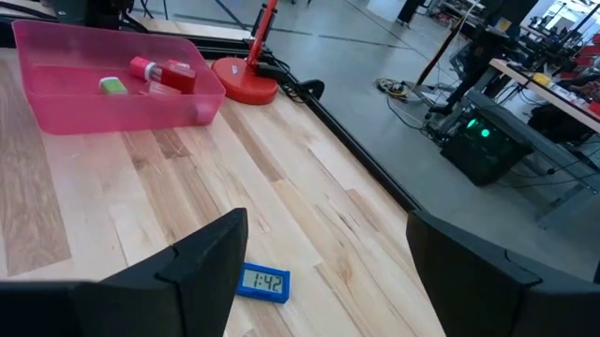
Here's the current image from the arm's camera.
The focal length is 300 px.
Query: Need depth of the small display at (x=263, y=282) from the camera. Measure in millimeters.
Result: Estimated at 343 mm.
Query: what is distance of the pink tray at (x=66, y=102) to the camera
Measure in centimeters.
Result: About 37.0 cm.
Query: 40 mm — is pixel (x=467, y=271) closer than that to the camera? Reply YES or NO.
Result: NO.
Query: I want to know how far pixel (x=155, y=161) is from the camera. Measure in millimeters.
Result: 426 mm.
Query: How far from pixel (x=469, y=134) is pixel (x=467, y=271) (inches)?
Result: They're about 119.6 in apart.
